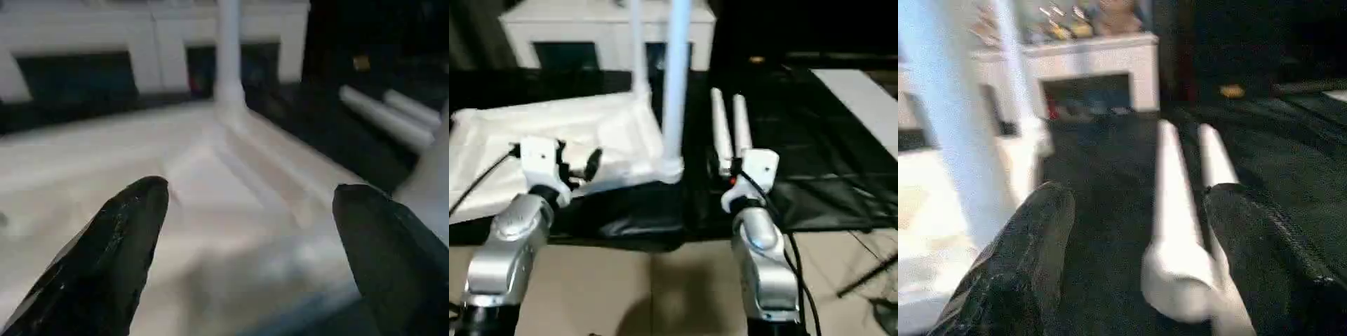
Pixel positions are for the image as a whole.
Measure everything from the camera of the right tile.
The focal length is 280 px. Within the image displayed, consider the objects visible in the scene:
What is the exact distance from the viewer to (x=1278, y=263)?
0.233ft

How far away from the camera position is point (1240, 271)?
8.5 centimetres

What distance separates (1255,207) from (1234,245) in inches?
0.62

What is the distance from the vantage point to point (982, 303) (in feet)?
0.165

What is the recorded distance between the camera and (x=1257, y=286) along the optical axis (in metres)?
0.078

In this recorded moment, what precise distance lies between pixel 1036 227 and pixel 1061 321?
191mm

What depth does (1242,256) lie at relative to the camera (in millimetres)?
84

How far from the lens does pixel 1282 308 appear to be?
2.71 inches

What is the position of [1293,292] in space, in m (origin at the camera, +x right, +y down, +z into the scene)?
(0.041, 0.030, 0.066)

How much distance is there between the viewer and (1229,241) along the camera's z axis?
0.091 metres

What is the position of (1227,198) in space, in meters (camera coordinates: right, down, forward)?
(0.035, 0.010, 0.092)

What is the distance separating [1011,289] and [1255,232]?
6.6 centimetres

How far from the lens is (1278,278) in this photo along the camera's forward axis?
0.071 meters

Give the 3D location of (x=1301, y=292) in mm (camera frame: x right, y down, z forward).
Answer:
(42, 29, 63)

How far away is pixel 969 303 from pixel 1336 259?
0.288m

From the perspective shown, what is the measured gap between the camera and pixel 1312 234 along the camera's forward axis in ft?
0.886
